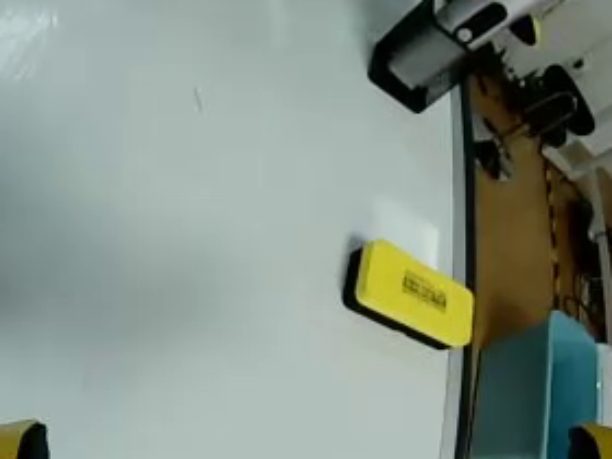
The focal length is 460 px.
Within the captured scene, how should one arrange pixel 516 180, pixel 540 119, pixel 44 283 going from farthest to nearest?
pixel 516 180
pixel 540 119
pixel 44 283

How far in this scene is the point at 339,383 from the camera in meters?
0.295

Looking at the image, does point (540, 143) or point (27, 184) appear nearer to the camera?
point (27, 184)

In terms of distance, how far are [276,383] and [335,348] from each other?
5.2 centimetres

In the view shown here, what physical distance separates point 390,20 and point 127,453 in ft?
1.722

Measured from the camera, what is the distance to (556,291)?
2012 millimetres

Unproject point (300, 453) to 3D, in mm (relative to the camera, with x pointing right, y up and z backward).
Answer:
(-4, -138, -261)

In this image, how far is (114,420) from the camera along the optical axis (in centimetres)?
21.3

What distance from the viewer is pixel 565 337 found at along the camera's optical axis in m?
1.380

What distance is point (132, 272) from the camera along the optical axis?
0.251 metres

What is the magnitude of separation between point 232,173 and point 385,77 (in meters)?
0.218

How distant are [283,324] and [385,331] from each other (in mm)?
86

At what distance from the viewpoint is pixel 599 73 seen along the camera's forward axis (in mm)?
2493

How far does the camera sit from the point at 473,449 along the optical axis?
1.336 metres

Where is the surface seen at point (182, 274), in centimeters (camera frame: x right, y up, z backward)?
(-7.4, -2.7, -26.7)

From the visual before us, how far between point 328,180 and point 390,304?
11.0 centimetres

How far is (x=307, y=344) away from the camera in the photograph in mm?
294

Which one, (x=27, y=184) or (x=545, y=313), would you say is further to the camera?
(x=545, y=313)

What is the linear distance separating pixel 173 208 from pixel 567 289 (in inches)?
91.07

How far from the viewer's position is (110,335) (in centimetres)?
23.1

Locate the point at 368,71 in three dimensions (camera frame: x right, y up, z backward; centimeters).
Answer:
(6.3, 16.1, -44.7)

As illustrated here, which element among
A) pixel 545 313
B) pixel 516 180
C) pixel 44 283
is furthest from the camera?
pixel 516 180
